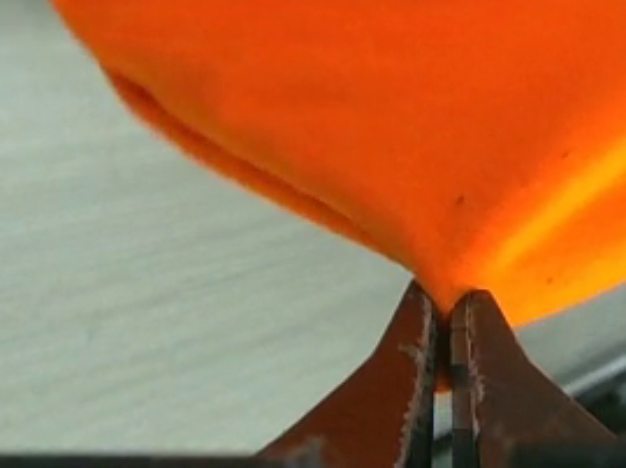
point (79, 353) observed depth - 30.9 centimetres
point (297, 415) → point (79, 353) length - 11.6 centimetres
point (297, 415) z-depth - 39.5 centimetres
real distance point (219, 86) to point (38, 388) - 14.5 centimetres
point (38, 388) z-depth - 30.5 centimetres
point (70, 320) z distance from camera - 30.2 centimetres
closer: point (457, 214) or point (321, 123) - point (457, 214)
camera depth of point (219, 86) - 20.2 centimetres
